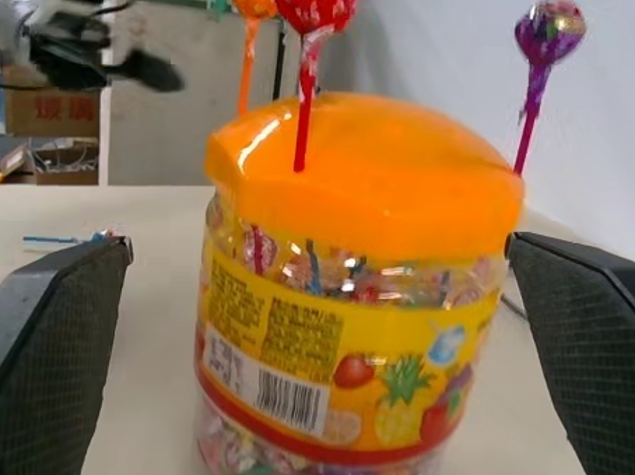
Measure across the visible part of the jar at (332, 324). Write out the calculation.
True size ~ 12.3 cm
Opposite edges: (198, 317), (486, 334)
Size in pixels = sqrt((486 - 198)**2 + (334 - 317)**2) = 289 px
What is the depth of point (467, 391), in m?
0.244
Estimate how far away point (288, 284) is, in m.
0.207
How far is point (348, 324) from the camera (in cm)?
20.3
